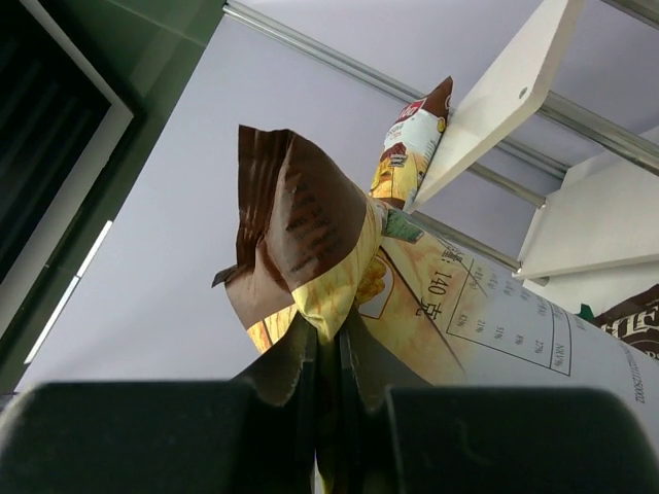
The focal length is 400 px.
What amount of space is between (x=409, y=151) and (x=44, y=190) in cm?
232.8

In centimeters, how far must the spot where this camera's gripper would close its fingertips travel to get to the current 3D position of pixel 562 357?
9.1

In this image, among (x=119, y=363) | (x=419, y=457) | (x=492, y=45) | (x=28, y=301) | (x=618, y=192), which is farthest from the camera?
(x=28, y=301)

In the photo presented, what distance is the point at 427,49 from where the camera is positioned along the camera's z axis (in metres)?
0.84

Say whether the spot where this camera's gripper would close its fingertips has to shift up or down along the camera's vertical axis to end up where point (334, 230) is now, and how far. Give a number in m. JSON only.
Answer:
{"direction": "up", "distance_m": 0.026}

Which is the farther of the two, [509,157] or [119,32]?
[119,32]

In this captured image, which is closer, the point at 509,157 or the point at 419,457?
the point at 419,457

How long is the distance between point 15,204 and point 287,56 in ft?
6.44

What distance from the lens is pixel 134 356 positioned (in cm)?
88.6

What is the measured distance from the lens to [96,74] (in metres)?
2.01

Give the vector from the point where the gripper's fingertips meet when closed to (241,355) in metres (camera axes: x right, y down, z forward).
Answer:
(-0.205, 0.215, 0.757)

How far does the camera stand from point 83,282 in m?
0.90

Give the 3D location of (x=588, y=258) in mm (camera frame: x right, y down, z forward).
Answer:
(410, 12, 642)

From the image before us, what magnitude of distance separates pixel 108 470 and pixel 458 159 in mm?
553

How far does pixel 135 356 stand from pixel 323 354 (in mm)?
925

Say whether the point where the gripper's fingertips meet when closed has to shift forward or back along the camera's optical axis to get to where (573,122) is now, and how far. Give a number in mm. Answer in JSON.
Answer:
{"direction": "forward", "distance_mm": 240}

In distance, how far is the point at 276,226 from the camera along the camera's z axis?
0.12m

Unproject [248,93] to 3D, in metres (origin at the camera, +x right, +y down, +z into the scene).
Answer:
(-0.206, -0.384, 0.974)

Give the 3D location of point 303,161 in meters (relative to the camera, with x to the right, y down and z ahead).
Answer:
(-0.009, -0.027, 0.122)

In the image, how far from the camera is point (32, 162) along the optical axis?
2077 millimetres

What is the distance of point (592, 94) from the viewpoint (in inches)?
29.57

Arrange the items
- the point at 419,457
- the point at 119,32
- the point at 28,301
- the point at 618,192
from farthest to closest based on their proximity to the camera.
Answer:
the point at 28,301
the point at 119,32
the point at 618,192
the point at 419,457

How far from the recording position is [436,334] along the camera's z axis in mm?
143

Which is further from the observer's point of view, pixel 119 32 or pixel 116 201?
pixel 116 201

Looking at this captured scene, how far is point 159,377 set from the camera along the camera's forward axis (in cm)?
88.6

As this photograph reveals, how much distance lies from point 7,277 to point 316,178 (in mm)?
2808

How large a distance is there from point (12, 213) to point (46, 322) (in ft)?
2.12
